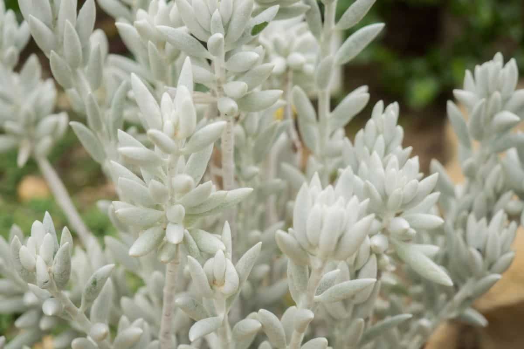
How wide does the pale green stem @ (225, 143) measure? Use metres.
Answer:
Best guess: 0.007 metres.
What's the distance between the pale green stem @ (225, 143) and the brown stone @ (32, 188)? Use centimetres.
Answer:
I'd say 37.0 centimetres.
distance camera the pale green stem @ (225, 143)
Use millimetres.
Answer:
Depth: 509 millimetres.
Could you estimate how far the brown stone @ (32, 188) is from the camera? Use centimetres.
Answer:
83.2 centimetres.
